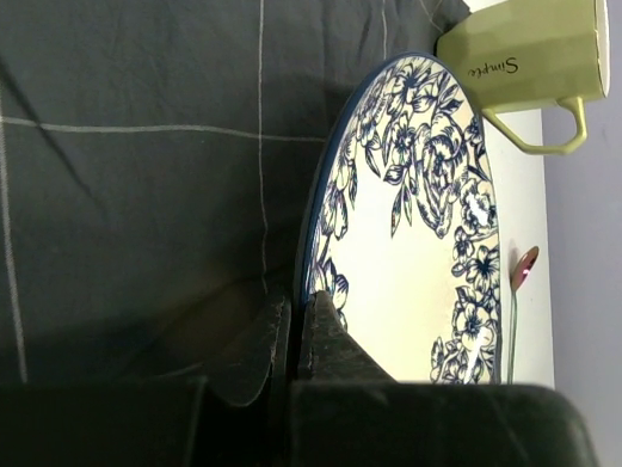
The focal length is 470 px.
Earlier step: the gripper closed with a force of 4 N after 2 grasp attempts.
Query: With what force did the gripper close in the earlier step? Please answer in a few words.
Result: 4 N
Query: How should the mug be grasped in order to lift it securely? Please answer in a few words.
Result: By its handle, keeping it upright.
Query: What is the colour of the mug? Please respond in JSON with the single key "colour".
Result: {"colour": "yellowish green"}
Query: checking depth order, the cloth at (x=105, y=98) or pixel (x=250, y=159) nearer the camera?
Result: the cloth at (x=105, y=98)
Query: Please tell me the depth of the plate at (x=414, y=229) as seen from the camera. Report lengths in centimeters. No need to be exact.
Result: 23 cm
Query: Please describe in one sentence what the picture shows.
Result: A gripper is positioned at the edge of a plate with a dark blue floral pattern, beside a dark cloth with pale lines, a yellowish-green mug and a spoon.
